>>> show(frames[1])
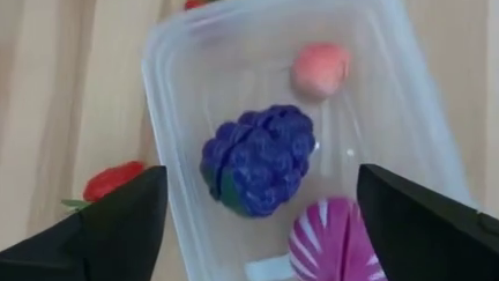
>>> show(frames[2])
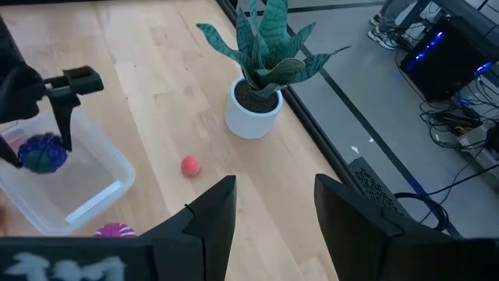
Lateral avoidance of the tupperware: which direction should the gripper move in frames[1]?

left

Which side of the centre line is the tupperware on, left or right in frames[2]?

left

